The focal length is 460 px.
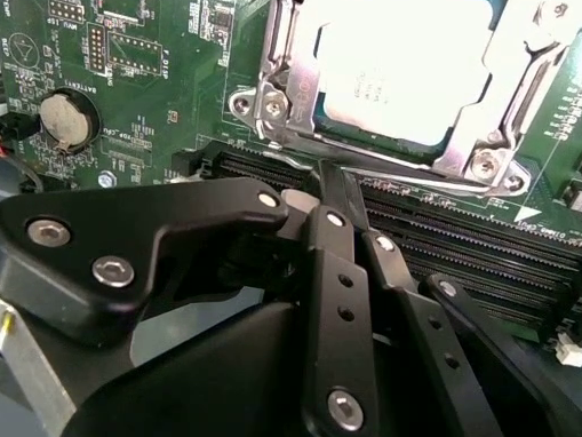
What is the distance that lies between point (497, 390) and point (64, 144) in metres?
0.168

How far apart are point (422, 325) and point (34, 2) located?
0.533ft

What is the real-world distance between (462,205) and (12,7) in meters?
0.171

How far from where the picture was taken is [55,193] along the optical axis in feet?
0.265

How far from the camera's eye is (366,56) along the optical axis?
13.0cm

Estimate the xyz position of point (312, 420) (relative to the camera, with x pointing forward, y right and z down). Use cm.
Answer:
(6.0, 0.3, 2.7)

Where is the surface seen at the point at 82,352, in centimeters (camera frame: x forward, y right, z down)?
(6.8, -3.1, 2.0)

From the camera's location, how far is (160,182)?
18.2 cm

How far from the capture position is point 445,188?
0.151 meters

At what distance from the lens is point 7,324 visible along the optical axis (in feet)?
0.233

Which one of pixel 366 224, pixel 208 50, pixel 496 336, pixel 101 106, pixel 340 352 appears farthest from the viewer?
pixel 101 106

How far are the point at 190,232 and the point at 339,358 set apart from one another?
39mm

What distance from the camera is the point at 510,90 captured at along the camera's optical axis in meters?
0.128

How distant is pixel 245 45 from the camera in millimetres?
145

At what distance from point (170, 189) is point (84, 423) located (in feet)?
0.171

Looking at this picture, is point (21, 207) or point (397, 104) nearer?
point (21, 207)

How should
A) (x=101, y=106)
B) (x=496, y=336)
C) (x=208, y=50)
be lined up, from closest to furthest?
(x=496, y=336)
(x=208, y=50)
(x=101, y=106)

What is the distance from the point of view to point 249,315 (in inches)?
3.28

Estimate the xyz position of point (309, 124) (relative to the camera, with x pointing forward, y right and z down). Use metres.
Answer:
(0.147, 0.006, -0.030)

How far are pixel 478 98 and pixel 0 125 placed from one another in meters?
0.166

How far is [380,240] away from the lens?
0.123 m

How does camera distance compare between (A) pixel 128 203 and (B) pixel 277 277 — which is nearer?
(A) pixel 128 203

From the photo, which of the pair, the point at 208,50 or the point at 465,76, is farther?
the point at 208,50
